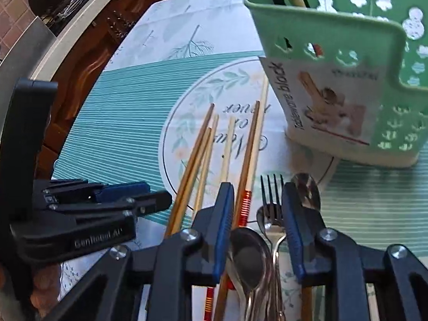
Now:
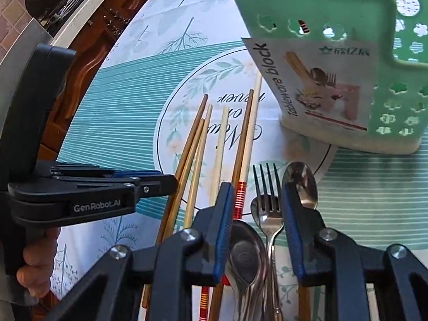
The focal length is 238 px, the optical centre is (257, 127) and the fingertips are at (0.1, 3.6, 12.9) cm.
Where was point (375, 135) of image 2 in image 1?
[377, 150]
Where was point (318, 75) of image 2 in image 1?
[329, 94]
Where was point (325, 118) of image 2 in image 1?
[330, 133]
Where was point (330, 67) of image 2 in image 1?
[341, 88]
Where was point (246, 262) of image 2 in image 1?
[251, 267]
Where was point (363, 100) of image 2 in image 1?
[368, 118]
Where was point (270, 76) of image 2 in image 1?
[281, 92]
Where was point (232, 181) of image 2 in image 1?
[238, 188]
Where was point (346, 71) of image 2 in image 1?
[355, 93]
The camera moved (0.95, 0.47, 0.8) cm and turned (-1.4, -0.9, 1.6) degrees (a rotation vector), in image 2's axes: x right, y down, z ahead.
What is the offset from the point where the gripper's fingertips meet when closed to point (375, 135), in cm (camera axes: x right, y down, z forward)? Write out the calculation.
Same point in image 1: (377, 150)
Lens distortion: too large to triangulate
Depth ≈ 16.2 cm
Right of the camera ≈ 8.9 cm
Down from the camera ≈ 0.6 cm
Offset = (right, down, depth) − fingertips = (8.9, 0.6, 16.2) − (0.1, 3.6, 12.9) = (8.8, -3.0, 3.3) cm
Between the fingers? no
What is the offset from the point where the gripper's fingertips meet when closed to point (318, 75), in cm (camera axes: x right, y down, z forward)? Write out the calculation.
Same point in image 1: (329, 94)
Lens distortion: small
Without the rotation = (329, 94) rotated by (1.4, 0.9, -1.6) degrees = (332, 86)
Shift in x = 332 − 318 = 14 px
Pixels from centre = 332 − 257 = 75 px
Depth = (focal length × move right − pixels from centre × move ahead) / shift = (238 × 0.95 − 75 × 0.8) / 14 = (226.1 − 60) / 14 = 166.1 / 14 = 11.9 cm
Right of the camera ≈ 3.2 cm
Down from the camera ≈ -2.7 cm
Offset = (right, down, depth) − fingertips = (3.2, -2.7, 11.9) − (0.1, 3.6, 12.9) = (3.1, -6.3, -1.0) cm
Between the fingers? no
